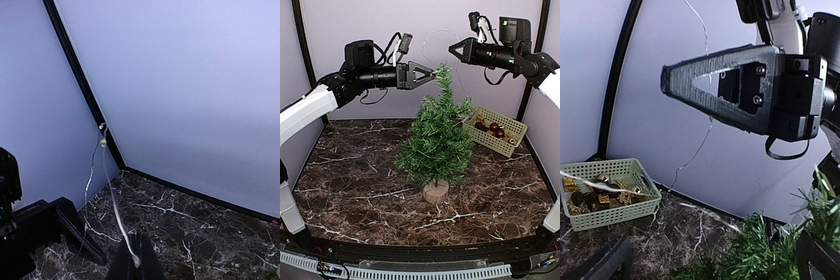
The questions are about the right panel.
Of the surface at x=740, y=77 and the surface at x=817, y=160, the one in front from the camera's view is the surface at x=740, y=77.
The distance between the lens and the surface at x=567, y=141 is 58 centimeters.
Between the surface at x=723, y=147 and the surface at x=675, y=249, the one lying at greater depth is the surface at x=723, y=147.
Going straight from the surface at x=723, y=147 to the surface at x=567, y=141 covers 54 centimeters.
From the viewpoint of this photo, the surface at x=733, y=156 is 72 centimeters away.
